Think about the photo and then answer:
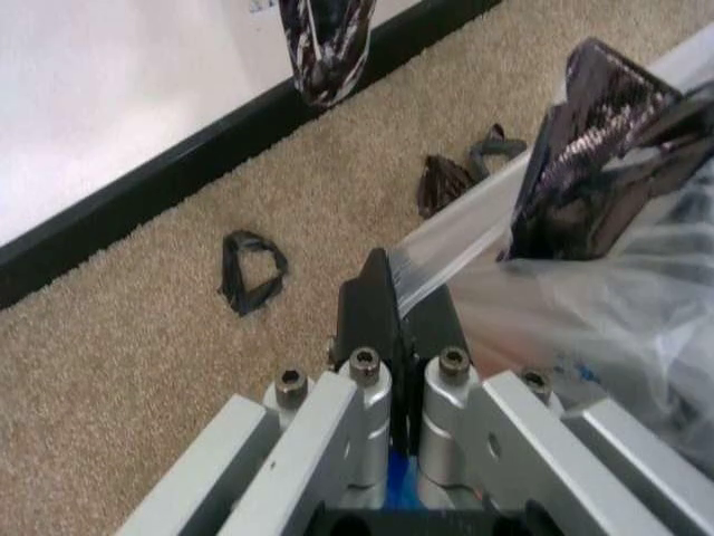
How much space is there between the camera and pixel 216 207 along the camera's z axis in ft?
1.19

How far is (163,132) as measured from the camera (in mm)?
309

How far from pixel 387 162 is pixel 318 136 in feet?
0.25

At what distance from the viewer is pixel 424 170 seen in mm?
384

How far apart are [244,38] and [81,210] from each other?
18.1 centimetres

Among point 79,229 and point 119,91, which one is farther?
point 79,229

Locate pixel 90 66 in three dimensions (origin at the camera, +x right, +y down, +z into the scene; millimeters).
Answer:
(-179, -104, 244)

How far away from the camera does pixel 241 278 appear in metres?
0.34

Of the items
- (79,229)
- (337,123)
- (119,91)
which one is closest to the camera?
(119,91)

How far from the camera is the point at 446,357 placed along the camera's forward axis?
0.09 metres

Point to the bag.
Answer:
(602, 314)

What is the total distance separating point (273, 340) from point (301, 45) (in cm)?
20.9

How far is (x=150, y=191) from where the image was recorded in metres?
0.34

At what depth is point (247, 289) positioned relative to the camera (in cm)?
34.1

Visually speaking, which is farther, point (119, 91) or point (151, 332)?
point (151, 332)

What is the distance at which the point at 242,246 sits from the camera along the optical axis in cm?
35.1

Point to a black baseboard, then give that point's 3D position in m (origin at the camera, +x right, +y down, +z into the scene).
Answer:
[201, 156], at (-0.144, -0.080, 0.341)

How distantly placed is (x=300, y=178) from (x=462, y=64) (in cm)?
22.0

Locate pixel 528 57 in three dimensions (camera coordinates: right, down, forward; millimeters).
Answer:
(209, -192, 433)
